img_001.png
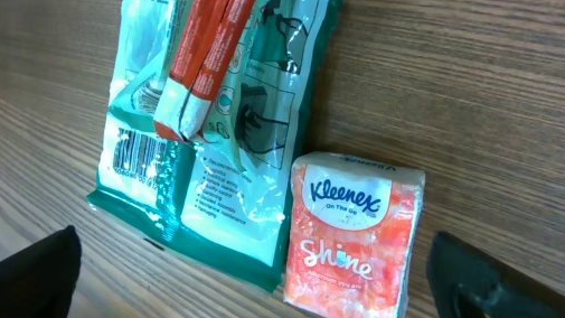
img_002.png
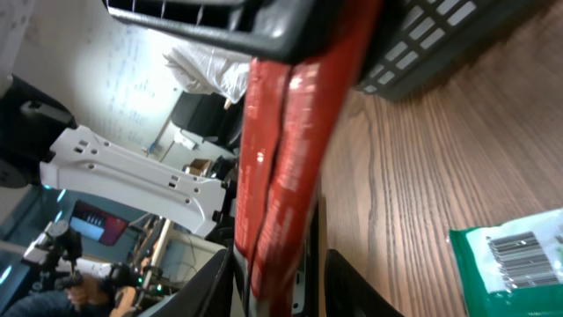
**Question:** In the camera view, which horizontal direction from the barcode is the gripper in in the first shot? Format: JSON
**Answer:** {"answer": "right"}

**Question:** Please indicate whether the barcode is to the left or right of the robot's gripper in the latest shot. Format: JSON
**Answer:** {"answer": "right"}

